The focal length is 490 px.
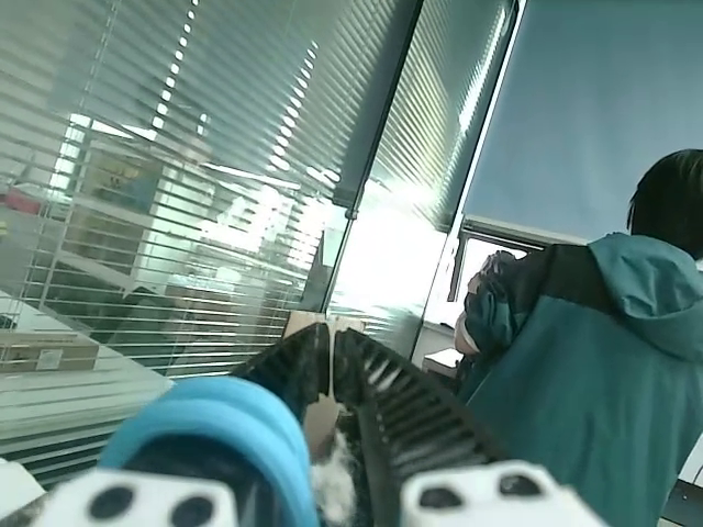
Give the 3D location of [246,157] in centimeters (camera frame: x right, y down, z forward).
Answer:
(-22.7, -20.8, 96.6)

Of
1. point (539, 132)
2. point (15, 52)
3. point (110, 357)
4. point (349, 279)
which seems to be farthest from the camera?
point (539, 132)

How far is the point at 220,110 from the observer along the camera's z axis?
2.859ft

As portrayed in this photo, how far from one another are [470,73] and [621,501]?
1.419m

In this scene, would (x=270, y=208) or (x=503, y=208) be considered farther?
(x=503, y=208)

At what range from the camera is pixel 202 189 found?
0.902m

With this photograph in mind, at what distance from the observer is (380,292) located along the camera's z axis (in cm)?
164.9

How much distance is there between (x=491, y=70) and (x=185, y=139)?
147.8 cm

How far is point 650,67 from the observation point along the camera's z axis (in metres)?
1.812

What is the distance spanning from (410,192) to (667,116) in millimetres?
997

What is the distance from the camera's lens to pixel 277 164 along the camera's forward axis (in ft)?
3.431

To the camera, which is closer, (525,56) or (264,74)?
(264,74)

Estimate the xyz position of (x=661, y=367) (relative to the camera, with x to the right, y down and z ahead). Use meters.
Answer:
(0.535, 0.185, 0.888)

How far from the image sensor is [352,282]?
1462 mm

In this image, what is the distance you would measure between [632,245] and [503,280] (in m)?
0.242

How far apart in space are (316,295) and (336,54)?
23.52 inches

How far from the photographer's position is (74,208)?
0.719m

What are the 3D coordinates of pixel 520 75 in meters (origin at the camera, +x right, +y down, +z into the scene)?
(0.641, -0.771, 2.022)

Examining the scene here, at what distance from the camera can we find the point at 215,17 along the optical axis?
2.653 ft

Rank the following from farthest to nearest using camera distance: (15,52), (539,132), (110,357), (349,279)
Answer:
(539,132), (349,279), (110,357), (15,52)

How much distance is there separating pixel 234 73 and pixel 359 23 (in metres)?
0.400

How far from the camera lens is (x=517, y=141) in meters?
2.023
